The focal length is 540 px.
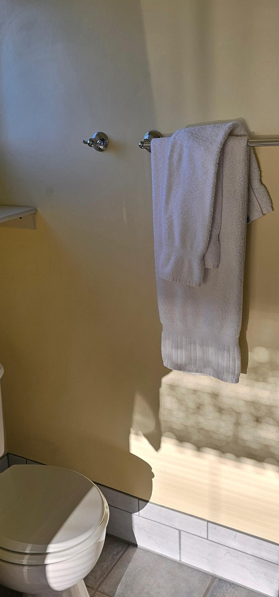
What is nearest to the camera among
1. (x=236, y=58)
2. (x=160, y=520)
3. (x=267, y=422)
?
(x=236, y=58)

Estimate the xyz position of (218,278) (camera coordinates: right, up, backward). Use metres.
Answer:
(0.21, 0.05, -1.46)

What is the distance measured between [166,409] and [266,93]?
0.98 m

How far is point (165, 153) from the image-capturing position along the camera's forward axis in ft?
4.65

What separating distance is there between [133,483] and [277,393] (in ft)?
2.13

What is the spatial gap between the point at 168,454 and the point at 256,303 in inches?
24.0

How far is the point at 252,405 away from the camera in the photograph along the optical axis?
159 cm

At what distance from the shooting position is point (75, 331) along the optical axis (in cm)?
183

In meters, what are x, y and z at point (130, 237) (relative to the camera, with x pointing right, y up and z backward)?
(-0.03, 0.19, -1.63)

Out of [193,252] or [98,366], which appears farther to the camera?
[98,366]

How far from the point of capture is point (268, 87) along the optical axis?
52.0 inches

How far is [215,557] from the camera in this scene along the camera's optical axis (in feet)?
5.90

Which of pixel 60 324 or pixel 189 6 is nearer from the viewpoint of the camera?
pixel 189 6

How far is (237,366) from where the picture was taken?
4.95 feet

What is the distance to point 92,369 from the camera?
6.05 ft

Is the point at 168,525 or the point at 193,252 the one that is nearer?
the point at 193,252

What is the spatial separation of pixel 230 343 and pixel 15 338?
2.79 feet

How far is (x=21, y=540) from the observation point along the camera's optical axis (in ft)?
4.66

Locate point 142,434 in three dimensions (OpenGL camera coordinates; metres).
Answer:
(0.01, -0.44, -1.82)

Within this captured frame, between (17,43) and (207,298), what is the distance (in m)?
0.98

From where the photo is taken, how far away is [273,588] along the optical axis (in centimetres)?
172

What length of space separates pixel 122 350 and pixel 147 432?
0.28m

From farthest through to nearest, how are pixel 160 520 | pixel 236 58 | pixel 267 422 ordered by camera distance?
pixel 160 520 > pixel 267 422 > pixel 236 58
